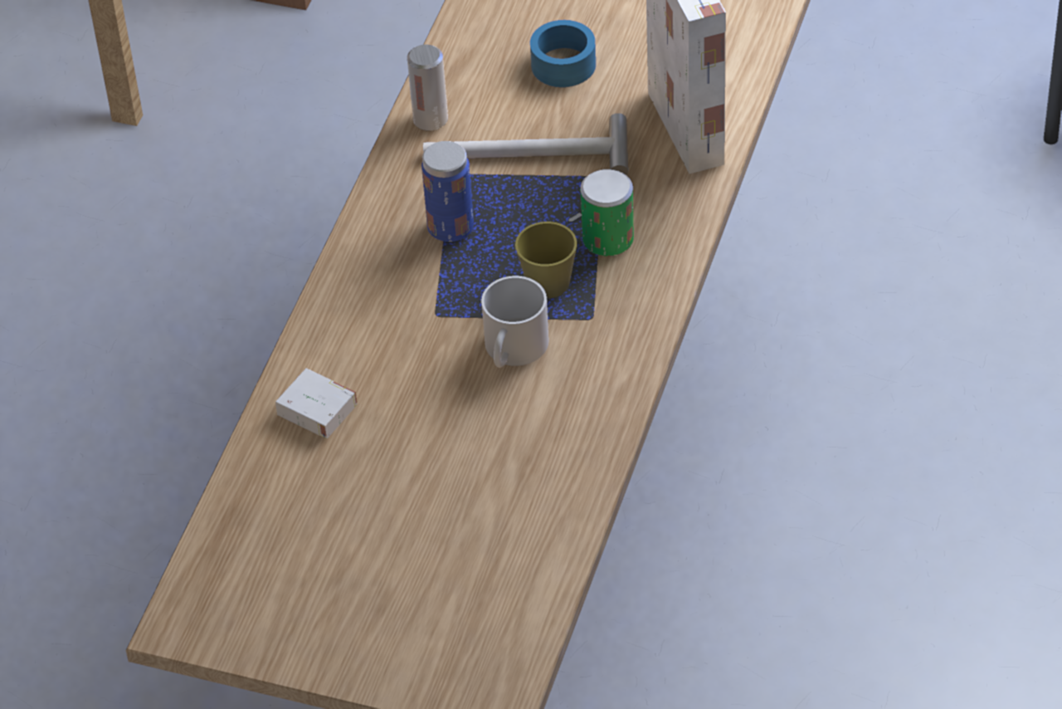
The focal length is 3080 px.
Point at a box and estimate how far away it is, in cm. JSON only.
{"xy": [689, 76], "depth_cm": 439.2}
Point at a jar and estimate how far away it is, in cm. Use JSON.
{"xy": [447, 191], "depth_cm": 438.0}
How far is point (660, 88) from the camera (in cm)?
457.0
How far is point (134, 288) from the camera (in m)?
5.606
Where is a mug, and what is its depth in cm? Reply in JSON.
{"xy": [515, 320], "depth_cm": 435.0}
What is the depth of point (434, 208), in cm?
441.4
